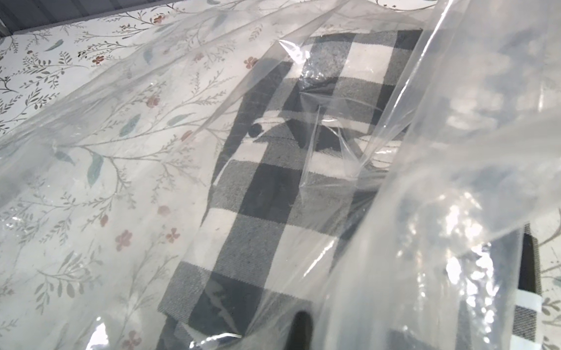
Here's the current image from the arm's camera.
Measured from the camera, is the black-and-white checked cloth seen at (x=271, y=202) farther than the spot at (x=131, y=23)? No.
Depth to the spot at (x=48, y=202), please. 34.6 centimeters.
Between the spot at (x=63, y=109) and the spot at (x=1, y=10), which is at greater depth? The spot at (x=1, y=10).
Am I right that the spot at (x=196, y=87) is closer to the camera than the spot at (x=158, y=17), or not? Yes.
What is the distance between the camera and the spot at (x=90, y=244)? 31.2 centimeters.
